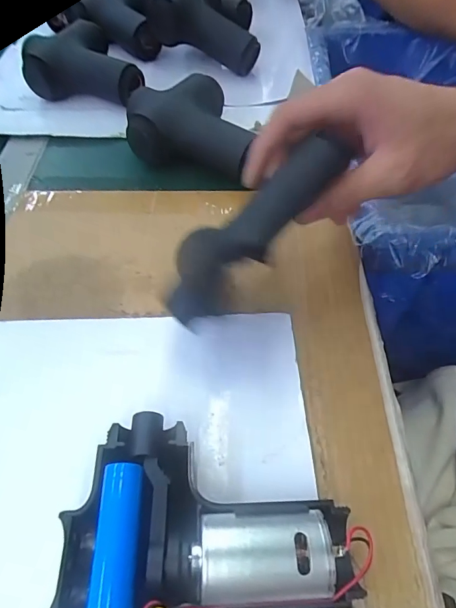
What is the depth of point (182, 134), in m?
0.361
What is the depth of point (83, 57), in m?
0.415
